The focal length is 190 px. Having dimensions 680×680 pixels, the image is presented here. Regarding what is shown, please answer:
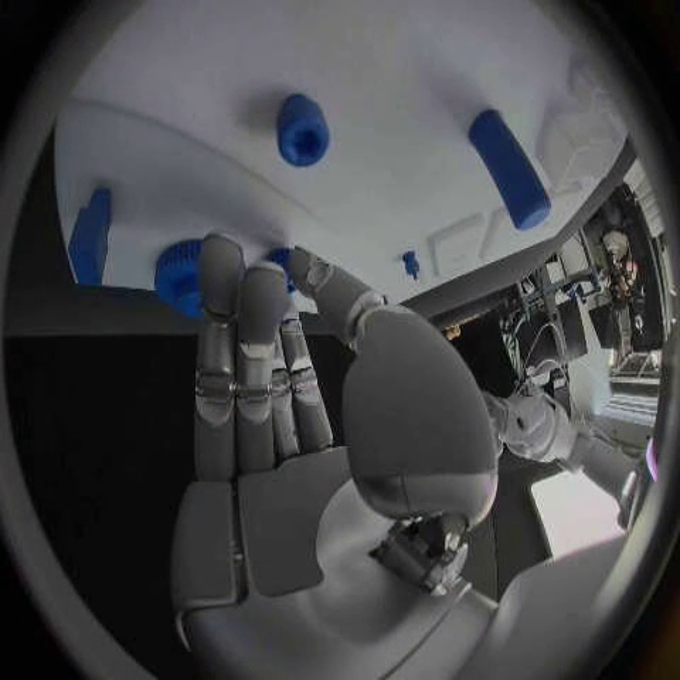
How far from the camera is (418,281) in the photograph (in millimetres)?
240

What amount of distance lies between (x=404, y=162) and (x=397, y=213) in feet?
0.123

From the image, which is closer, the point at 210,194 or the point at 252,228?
the point at 210,194

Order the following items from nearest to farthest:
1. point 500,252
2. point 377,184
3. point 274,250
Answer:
1. point 377,184
2. point 274,250
3. point 500,252

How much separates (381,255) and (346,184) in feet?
0.280

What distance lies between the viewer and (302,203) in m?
0.086

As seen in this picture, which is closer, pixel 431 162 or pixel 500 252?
pixel 431 162

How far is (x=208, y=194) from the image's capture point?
0.211ft

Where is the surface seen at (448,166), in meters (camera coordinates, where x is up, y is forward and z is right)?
(0.072, 0.074, 0.059)

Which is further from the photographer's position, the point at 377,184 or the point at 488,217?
the point at 488,217

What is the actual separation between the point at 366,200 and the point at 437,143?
4.4 centimetres

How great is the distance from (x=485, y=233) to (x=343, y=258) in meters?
0.144

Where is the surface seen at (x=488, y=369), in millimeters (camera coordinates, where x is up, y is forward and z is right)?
(-312, 2118, 2089)

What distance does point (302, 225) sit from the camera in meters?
0.105

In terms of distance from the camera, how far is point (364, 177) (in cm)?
7.9

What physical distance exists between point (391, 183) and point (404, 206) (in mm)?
22

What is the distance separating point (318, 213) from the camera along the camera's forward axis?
0.316 feet

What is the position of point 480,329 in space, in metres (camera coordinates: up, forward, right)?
(0.120, 2.163, 1.983)

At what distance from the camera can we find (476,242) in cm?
15.5

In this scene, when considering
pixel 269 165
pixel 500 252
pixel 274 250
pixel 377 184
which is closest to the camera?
pixel 269 165

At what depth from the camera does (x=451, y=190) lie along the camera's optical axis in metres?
0.091

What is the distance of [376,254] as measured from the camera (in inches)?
6.11

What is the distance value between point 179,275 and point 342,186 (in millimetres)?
96
